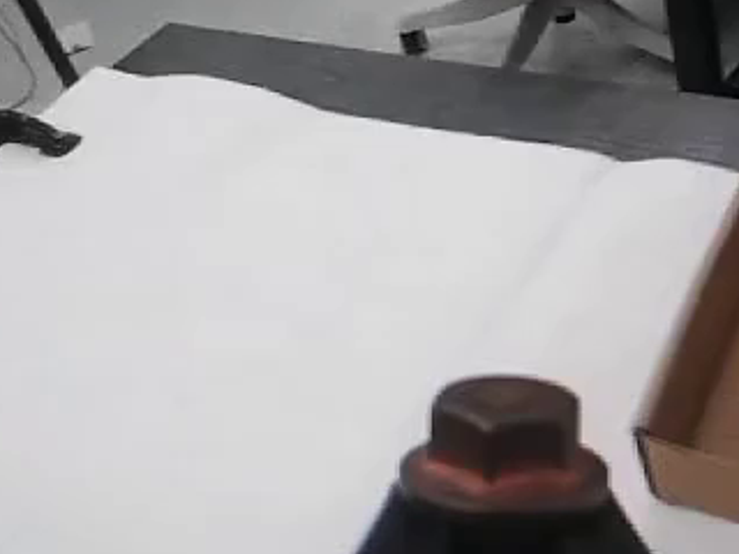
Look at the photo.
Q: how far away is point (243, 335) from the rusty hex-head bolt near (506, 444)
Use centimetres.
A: Roughly 46.7 centimeters.
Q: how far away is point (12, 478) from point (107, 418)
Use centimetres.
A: Roughly 4.7 centimeters.
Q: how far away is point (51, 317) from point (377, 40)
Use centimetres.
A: Roughly 179.9 centimeters.
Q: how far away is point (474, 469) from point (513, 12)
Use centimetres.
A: Roughly 218.4 centimeters.
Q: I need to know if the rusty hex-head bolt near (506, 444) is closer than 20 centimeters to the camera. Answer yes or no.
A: Yes.
